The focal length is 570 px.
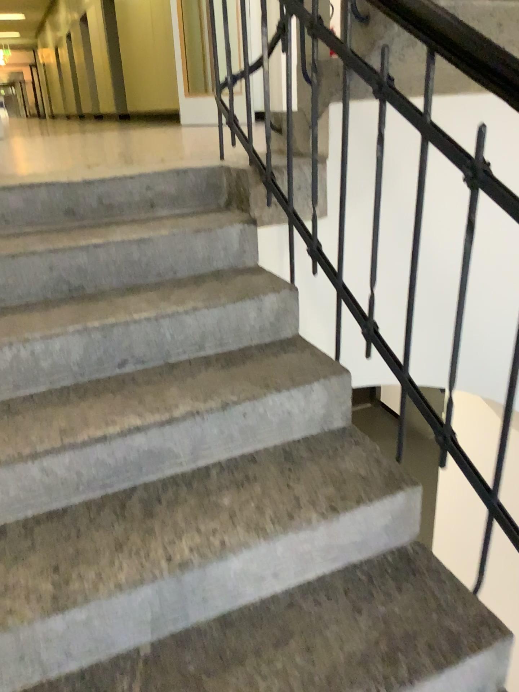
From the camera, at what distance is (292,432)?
1.46 metres

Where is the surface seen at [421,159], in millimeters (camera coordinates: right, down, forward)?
(357, -392, 1253)

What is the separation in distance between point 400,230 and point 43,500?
158 cm

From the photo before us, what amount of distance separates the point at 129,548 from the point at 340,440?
610 mm

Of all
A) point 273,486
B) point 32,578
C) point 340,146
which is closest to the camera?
point 32,578

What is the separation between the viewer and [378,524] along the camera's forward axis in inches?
49.8

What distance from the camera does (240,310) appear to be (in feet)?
5.36

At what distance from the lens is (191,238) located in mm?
1835

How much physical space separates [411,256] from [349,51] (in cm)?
50

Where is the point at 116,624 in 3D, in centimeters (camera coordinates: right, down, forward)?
(-27, 53, 107)

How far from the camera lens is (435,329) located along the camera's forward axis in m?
2.54

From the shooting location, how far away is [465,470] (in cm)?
117

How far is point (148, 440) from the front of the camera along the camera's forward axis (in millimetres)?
1315

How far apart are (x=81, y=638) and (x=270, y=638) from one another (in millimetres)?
359

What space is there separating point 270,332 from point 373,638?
0.86m

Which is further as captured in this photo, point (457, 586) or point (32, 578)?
point (457, 586)

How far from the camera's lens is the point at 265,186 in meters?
1.84

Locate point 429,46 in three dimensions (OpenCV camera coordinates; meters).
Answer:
(0.31, -0.52, 1.02)

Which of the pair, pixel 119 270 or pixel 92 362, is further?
pixel 119 270

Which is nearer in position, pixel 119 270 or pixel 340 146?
pixel 119 270

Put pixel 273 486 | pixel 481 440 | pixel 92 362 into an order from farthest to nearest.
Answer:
pixel 481 440 → pixel 92 362 → pixel 273 486

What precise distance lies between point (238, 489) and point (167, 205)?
1.12 metres

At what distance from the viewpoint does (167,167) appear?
2104mm
